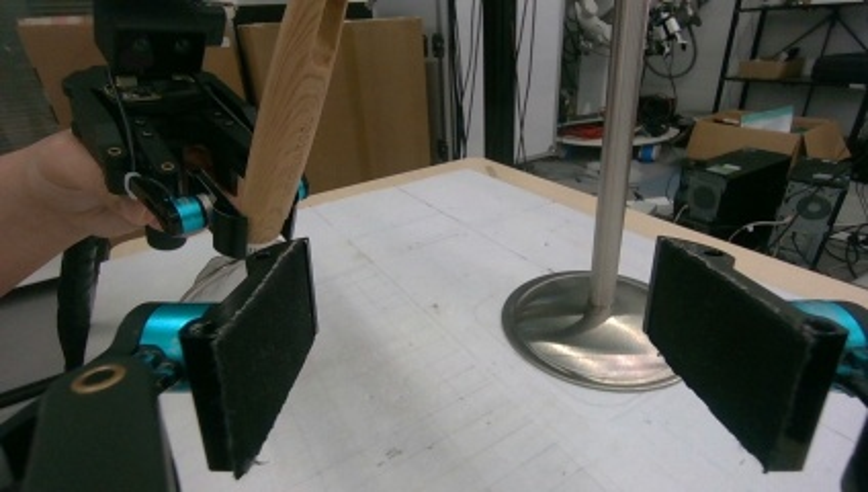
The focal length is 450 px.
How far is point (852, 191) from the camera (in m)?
2.199
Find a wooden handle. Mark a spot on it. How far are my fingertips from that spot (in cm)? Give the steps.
Where the fingertips would meet: pixel (469, 271), depth ≈ 11.2 cm
Wooden handle: pixel (308, 35), depth ≈ 13.6 cm
Ahead = object depth - fingertip depth = 13.6 - 11.2 = 2.4 cm
Right of the fingertips ≈ -4.7 cm
Down from the fingertips ≈ -7.1 cm
Total distance = sqrt(ahead^2 + right^2 + down^2) = sqrt(2.4^2 + (-4.7)^2 + (-7.1)^2) = 8.8 cm
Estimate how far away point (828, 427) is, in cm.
25.2
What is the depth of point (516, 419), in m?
0.271
